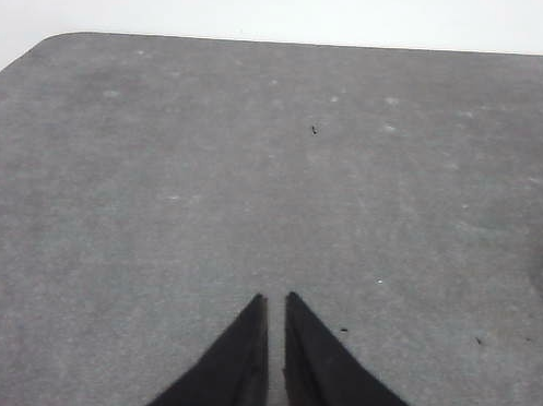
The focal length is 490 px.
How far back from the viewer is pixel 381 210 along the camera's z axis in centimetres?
36.7

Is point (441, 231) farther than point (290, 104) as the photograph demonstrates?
No

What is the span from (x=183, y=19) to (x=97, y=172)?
14.51 inches

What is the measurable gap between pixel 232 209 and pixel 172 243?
0.055m

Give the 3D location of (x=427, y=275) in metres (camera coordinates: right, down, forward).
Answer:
(0.098, 0.045, 0.311)

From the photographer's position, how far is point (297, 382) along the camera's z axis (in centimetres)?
9.9

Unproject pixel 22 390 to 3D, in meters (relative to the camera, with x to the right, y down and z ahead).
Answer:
(-0.114, 0.086, 0.232)

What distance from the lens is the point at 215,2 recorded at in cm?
66.5

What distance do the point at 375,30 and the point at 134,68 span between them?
0.333 m

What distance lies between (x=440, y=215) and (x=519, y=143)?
16.8 cm

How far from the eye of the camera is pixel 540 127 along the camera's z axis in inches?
19.82

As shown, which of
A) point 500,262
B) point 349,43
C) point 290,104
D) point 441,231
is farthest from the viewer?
point 349,43

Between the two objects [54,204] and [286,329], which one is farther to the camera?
[54,204]

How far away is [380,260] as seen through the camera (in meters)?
0.321

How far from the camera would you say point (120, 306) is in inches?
10.89

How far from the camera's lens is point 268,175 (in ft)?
1.313

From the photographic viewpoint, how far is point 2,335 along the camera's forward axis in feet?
0.842

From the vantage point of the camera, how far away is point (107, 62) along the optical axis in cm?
59.6

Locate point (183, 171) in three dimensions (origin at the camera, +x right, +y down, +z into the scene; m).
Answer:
(-0.071, -0.025, 0.396)

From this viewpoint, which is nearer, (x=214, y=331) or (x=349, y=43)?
(x=214, y=331)

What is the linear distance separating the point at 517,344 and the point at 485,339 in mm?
16

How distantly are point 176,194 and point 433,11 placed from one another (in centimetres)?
49.5

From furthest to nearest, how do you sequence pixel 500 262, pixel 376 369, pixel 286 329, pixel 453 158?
pixel 453 158
pixel 500 262
pixel 376 369
pixel 286 329
